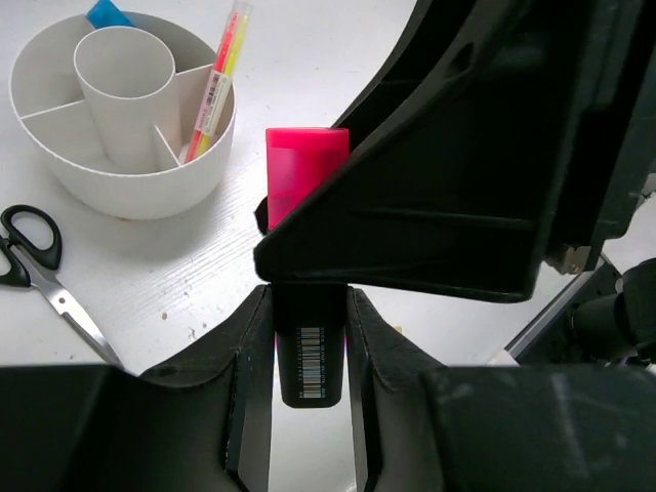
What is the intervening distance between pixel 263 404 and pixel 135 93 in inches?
10.77

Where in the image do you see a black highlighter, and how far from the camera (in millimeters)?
[310,359], 146 millimeters

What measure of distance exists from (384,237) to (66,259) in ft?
1.01

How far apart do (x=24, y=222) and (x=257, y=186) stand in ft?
0.64

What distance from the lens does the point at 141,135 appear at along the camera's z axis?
287 millimetres

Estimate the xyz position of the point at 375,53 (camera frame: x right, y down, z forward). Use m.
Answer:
(0.057, -0.250, 0.503)

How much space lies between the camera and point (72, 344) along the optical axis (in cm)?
30.1

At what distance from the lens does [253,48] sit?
45.0 centimetres

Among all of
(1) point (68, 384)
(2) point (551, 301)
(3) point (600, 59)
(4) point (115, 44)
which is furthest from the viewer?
(2) point (551, 301)

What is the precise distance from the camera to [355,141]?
0.454 ft

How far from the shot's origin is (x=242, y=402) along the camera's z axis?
0.08m

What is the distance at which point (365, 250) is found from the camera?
0.11 meters

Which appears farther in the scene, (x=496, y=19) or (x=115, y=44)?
(x=115, y=44)

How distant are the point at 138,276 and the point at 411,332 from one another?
0.25m

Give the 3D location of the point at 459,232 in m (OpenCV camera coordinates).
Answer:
(0.034, -0.005, 0.107)

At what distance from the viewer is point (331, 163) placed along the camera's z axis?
4.81 inches

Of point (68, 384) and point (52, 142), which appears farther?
point (52, 142)

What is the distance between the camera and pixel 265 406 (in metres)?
0.11
